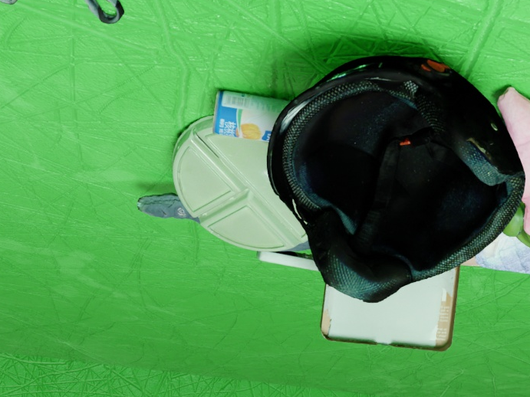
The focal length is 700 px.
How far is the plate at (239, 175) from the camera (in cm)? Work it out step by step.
Endpoints: (203, 117), (260, 251)
Actual span: about 19.7 cm
Span in the image = sqrt((260 - 203)^2 + (251 - 117)^2) = 146 px
Distance from the camera = focal length * actual span / span in the image = 700 * 19.7 / 146 = 94.5 cm
